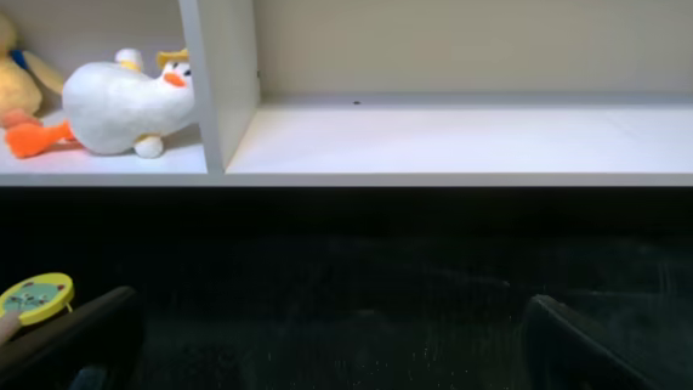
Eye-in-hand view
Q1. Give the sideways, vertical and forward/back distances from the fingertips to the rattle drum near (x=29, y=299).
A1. Left 0.226m, down 0.144m, forward 0.134m.

